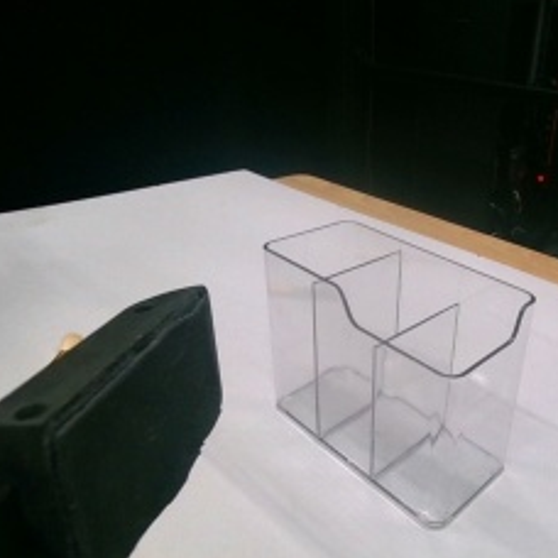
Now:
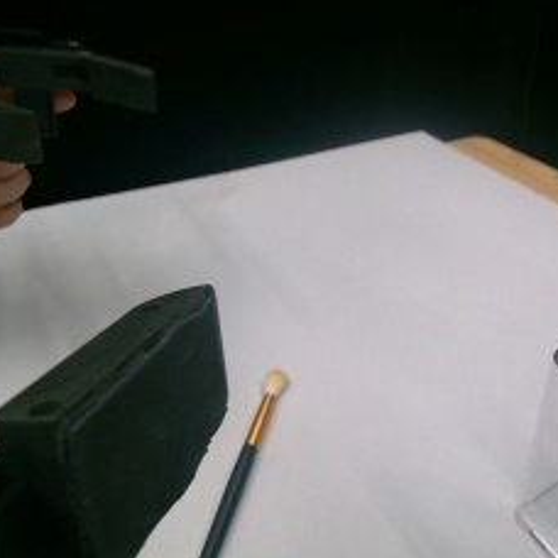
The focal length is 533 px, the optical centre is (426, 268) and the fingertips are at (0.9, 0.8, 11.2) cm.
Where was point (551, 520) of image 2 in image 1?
[306, 405]
